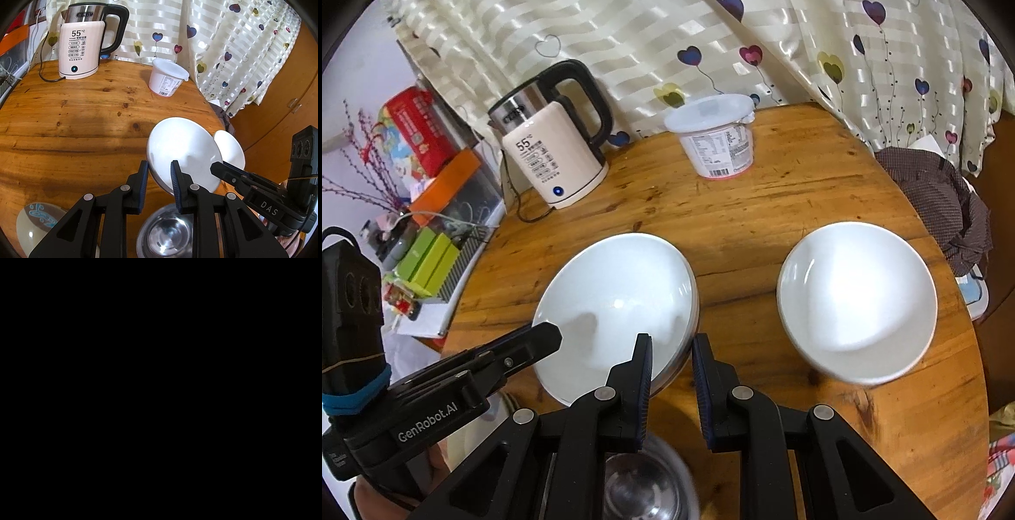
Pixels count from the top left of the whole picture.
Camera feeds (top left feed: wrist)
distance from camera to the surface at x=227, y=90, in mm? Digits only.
776
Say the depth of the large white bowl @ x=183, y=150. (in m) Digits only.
0.177
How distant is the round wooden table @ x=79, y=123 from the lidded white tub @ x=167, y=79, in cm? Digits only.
24.6
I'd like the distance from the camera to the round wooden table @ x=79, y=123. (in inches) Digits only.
8.4
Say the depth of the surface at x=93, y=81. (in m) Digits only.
0.300
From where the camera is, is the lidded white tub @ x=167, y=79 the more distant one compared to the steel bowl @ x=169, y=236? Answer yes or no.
Yes
